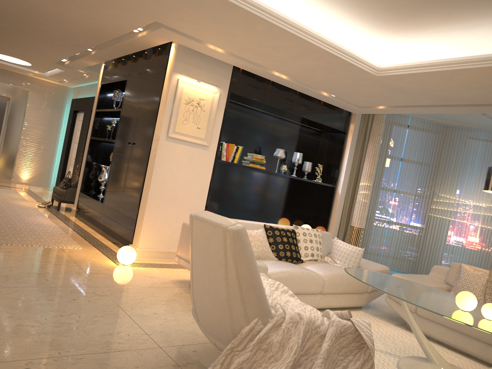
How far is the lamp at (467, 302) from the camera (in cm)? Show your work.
Edge pixels: (455, 301), (477, 301)
Real size ≈ 16.3 cm
Size in the image = 477 − 455 = 22 px
Focal length ≈ 430 px
Distance from the camera = focal length × real size ÷ size in the image = 430 × 16.3 ÷ 22 = 318.6 cm
